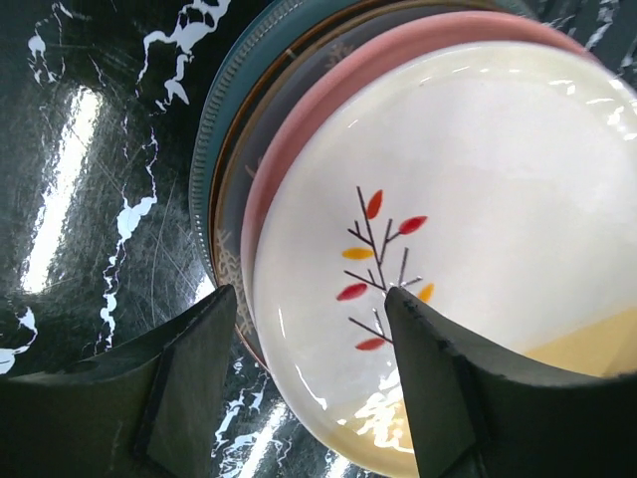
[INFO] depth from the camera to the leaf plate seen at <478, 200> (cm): 17.4
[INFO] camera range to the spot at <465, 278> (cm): 18.3
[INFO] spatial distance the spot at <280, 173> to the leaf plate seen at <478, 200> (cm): 9.0
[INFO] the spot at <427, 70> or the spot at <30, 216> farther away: spot at <30, 216>
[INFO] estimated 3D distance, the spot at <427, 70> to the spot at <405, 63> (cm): 0.9
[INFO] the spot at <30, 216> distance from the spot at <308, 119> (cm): 14.8
